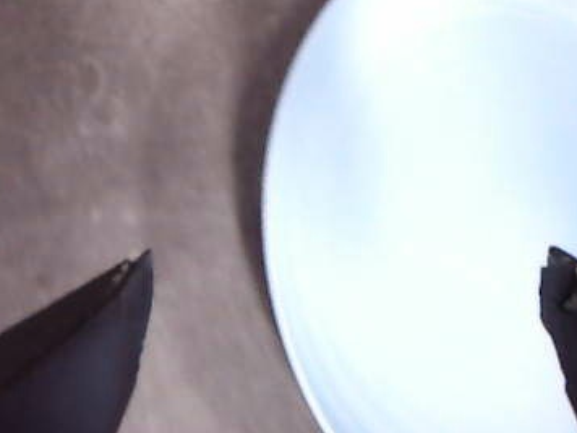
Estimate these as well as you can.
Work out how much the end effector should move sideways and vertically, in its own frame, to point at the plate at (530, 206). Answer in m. To line the gripper up with the plate at (530, 206) in its own frame, it should move 0.063 metres to the right and 0.046 metres down.
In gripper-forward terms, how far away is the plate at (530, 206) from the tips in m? Measured along the approach axis, the fingertips are short of the plate at (530, 206) by 0.128 metres.
